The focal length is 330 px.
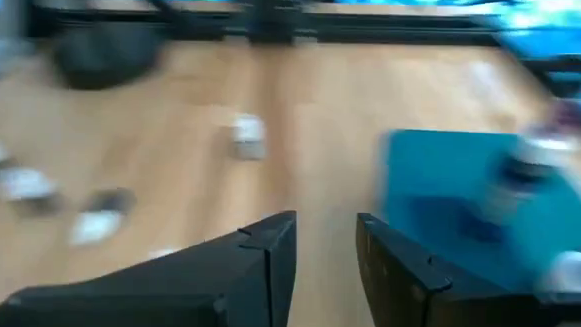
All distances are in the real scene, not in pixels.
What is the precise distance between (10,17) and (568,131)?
2.168ft

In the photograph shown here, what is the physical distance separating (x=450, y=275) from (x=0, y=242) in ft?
1.081

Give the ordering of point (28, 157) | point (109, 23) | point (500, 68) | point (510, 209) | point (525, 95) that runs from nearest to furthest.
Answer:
1. point (510, 209)
2. point (28, 157)
3. point (525, 95)
4. point (500, 68)
5. point (109, 23)

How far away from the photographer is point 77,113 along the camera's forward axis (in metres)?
0.386

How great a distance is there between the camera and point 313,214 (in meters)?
0.278

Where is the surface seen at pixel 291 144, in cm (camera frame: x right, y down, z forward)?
(0.1, -2.0, 34.5)

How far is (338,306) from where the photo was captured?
0.723 ft

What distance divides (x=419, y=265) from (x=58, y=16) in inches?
25.53

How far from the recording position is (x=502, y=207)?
228mm

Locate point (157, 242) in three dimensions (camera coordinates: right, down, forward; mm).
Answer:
(-105, 63, 259)

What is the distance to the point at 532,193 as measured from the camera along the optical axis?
0.696 ft

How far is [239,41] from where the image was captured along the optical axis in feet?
1.734

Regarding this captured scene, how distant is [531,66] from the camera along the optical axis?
18.03 inches

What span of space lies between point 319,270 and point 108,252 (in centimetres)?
16.3

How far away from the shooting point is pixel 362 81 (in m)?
0.441

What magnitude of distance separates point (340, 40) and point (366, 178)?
304 mm

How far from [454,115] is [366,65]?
150 millimetres

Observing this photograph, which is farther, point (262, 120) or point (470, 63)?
point (470, 63)

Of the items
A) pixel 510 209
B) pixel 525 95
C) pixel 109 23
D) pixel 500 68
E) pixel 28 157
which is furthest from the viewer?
pixel 109 23

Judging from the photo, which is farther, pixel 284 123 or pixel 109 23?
pixel 109 23

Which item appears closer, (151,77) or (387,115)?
(387,115)

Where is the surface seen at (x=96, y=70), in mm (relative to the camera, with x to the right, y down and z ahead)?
(-243, -117, 414)

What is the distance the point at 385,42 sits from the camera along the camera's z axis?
20.74 inches
